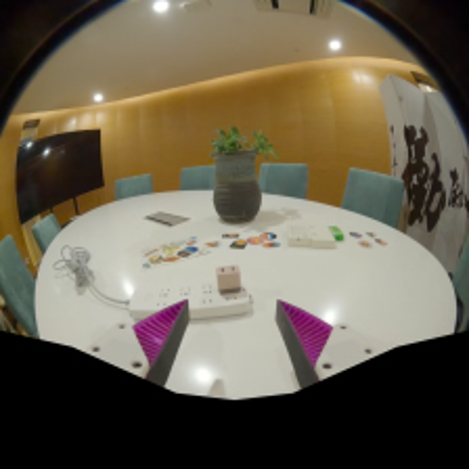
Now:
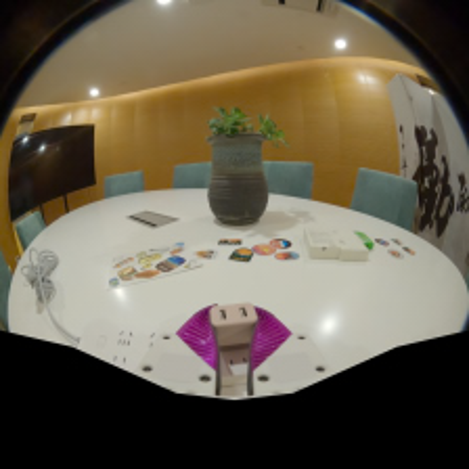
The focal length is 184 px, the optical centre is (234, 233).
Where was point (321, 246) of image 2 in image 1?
[296, 237]
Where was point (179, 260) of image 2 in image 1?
[193, 249]
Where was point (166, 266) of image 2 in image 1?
[185, 253]
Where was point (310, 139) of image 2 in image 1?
[308, 139]
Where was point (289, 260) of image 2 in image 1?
[273, 248]
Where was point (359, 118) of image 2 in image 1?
[354, 117]
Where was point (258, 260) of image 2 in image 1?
[250, 248]
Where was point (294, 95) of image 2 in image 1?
[291, 96]
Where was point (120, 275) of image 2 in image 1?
[150, 261]
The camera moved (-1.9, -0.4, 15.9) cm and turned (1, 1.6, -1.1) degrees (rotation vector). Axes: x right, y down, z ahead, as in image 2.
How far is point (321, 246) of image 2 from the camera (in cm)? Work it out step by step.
Same point in image 1: (296, 237)
Lens distortion: too large to triangulate
Depth ≈ 36.4 cm
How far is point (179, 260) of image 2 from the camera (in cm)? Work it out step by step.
Same point in image 1: (193, 249)
Lens distortion: small
Corrected for the turn = (193, 249) rotated by (-1, -1.6, 1.1) degrees = (187, 252)
Parallax in x = 187 - 179 = 8 px, too small to triangulate
Depth ≈ 38.9 cm
